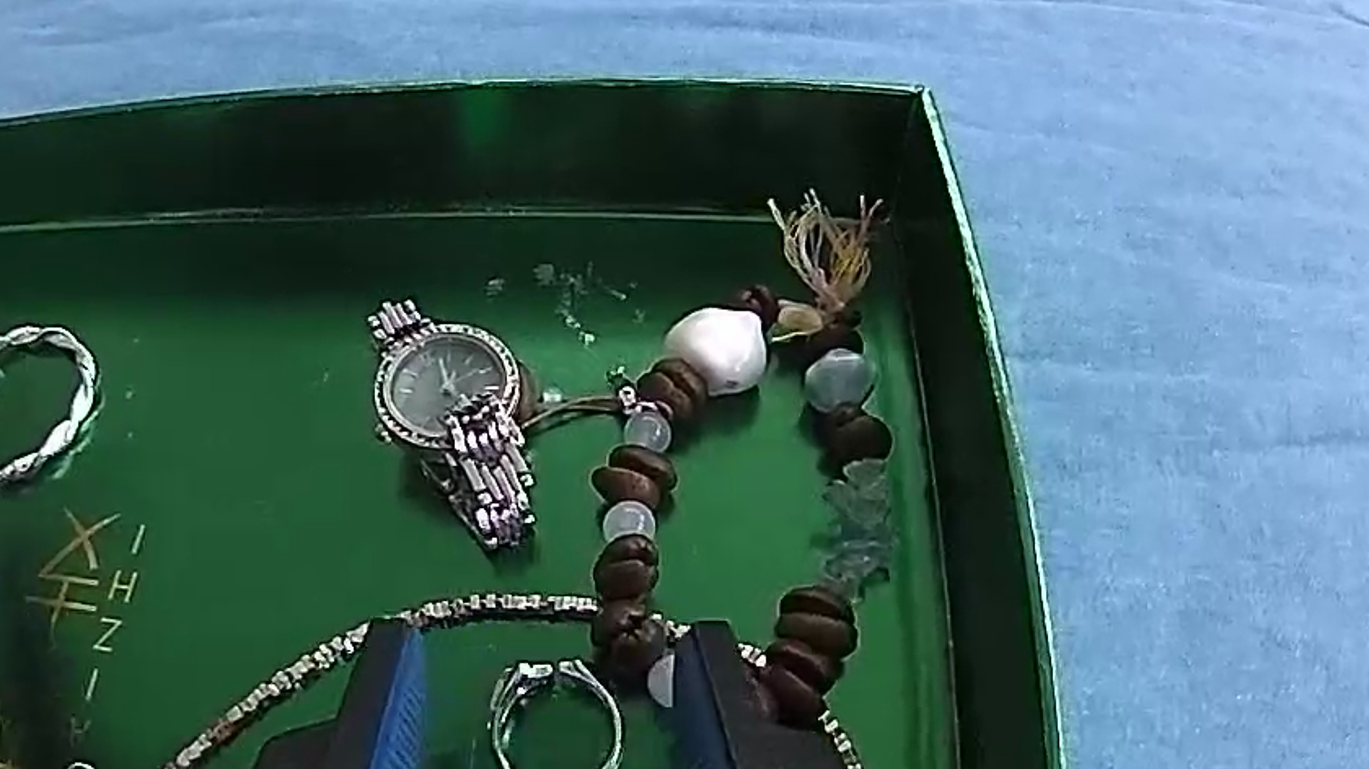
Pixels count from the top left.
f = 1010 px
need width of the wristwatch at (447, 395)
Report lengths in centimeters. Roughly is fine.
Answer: 2 centimeters.
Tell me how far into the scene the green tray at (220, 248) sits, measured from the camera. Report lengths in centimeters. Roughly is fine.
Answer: 21 centimeters.
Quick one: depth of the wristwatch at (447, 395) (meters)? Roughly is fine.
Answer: 0.16 meters.
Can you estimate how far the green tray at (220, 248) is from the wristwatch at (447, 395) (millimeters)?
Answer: 77 millimeters.
